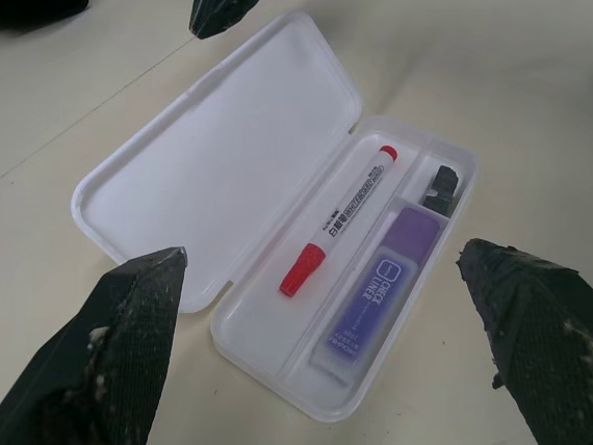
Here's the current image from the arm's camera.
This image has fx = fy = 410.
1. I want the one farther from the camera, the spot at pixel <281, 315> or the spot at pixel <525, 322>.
the spot at pixel <281, 315>
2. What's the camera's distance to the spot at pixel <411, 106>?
approximately 320 mm
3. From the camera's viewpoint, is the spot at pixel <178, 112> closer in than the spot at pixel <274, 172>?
yes
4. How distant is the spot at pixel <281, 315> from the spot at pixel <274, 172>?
approximately 89 mm
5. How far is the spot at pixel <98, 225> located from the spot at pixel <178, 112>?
approximately 69 mm
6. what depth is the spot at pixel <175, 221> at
approximately 213 mm
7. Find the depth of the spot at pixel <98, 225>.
approximately 190 mm
